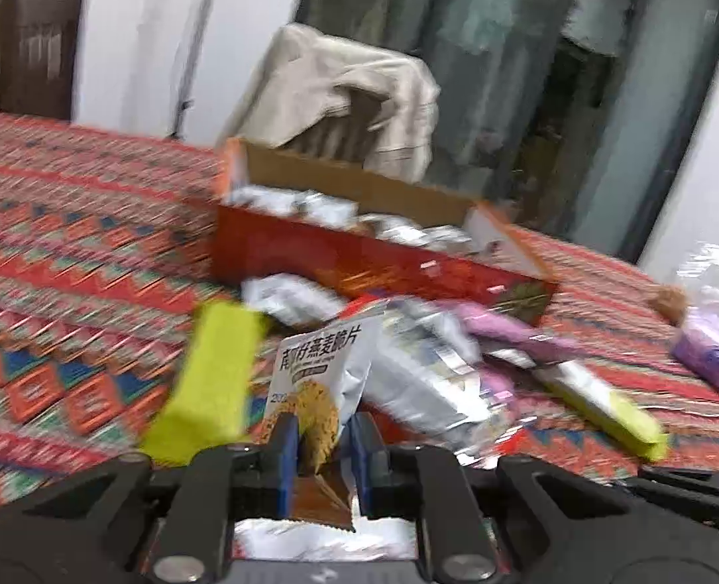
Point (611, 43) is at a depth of 9ft.
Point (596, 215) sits 8ft from the camera.
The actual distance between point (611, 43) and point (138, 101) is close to 9ft.
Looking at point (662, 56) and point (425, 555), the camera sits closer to point (425, 555).
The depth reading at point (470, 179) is 9ft.
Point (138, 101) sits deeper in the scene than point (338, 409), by 5ft.
